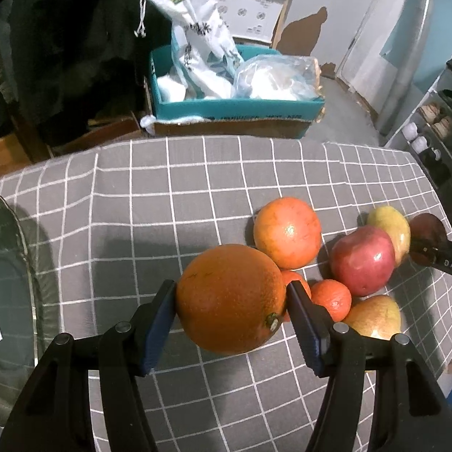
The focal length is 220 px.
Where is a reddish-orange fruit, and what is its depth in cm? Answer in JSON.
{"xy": [231, 291], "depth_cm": 9.3}
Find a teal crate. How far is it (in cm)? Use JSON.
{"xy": [223, 108], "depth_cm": 35.0}
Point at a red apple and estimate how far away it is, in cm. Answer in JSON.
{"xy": [363, 257], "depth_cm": 17.6}
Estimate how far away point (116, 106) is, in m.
0.602
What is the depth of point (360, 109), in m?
1.240
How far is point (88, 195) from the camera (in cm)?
18.3
